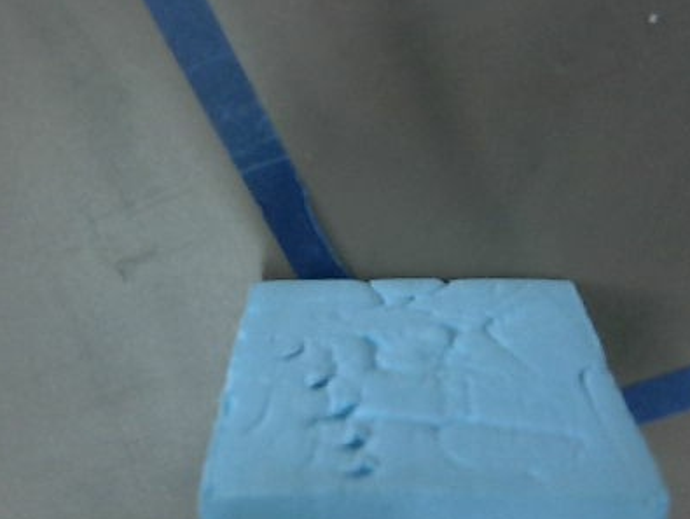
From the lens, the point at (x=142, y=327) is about 17.4cm away.
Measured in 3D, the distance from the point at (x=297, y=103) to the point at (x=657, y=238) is 7.7cm.
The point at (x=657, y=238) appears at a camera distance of 16.2cm.
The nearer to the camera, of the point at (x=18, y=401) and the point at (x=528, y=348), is the point at (x=528, y=348).
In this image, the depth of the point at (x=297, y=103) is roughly 15.5cm.
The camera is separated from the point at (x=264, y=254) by 16.3cm.
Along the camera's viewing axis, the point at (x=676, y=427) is 17.8cm out.
